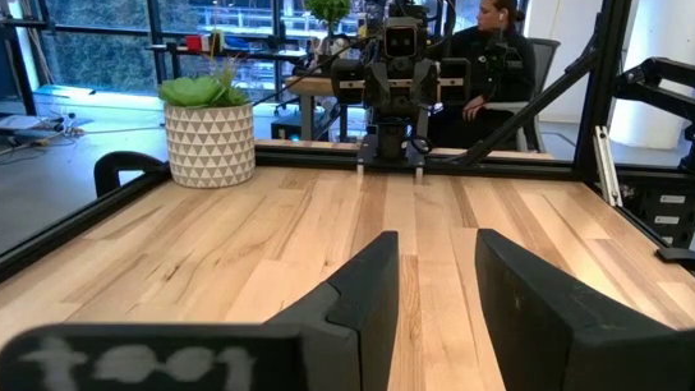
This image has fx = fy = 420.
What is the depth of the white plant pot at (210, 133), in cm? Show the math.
Real size ~ 12.4 cm
Edge pixels: (209, 108), (210, 187)
Size in pixels = sqrt((210 - 209)**2 + (187 - 108)**2) = 79 px
Distance = focal length * real size / size in pixels = 420 * 12.4 / 79 = 65.9 cm
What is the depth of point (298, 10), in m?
3.911
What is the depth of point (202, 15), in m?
3.894
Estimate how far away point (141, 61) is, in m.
4.016
